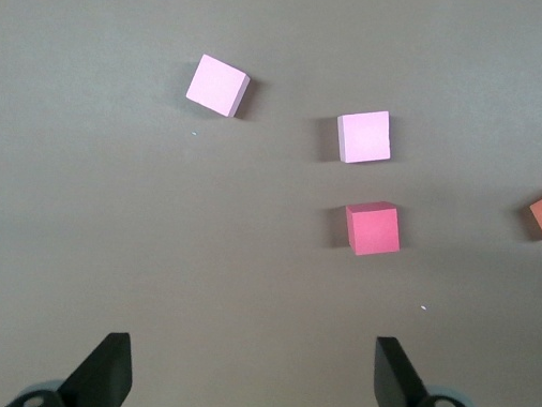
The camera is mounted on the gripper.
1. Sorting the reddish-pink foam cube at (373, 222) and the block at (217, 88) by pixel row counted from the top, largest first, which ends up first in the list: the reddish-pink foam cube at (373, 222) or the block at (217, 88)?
The reddish-pink foam cube
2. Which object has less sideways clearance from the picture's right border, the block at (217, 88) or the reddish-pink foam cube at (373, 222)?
The reddish-pink foam cube
